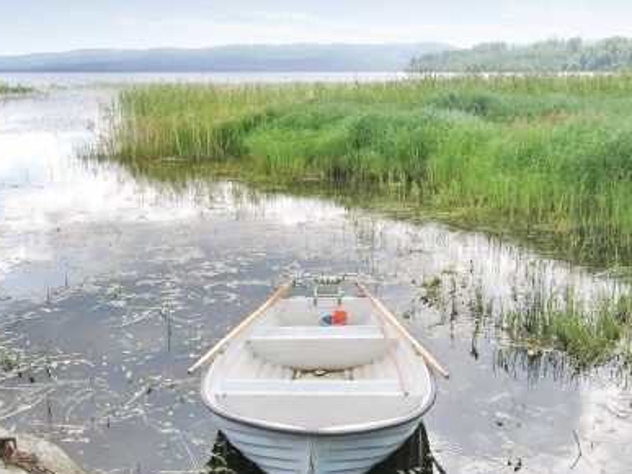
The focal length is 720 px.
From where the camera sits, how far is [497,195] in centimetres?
1300

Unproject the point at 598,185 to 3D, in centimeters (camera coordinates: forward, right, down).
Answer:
(1196, 477, -87)

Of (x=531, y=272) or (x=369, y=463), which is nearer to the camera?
(x=369, y=463)

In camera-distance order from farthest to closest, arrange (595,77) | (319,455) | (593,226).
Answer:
(595,77)
(593,226)
(319,455)

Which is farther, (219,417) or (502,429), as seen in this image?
(502,429)

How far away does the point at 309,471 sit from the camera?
4468 millimetres

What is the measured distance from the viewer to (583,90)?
71.7ft

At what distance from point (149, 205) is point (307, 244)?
4568mm

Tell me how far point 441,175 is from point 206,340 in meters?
8.42

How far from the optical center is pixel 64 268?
34.0 ft

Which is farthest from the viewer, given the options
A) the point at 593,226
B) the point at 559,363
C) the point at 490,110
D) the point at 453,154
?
the point at 490,110

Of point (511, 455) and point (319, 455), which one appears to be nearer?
point (319, 455)

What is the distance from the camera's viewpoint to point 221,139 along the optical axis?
66.1 ft

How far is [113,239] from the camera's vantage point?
476 inches

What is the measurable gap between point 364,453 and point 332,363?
6.32 ft

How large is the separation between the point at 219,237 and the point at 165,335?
4348 mm

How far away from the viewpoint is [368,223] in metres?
12.8

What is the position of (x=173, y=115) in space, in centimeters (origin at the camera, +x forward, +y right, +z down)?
(2081, -399, -343)

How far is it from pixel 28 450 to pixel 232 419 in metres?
1.23

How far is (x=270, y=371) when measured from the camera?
6.36 meters

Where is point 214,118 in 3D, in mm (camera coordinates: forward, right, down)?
(20527, -2809, -3301)

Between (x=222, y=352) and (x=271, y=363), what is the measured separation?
0.67m

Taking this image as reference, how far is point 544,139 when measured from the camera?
44.4 ft
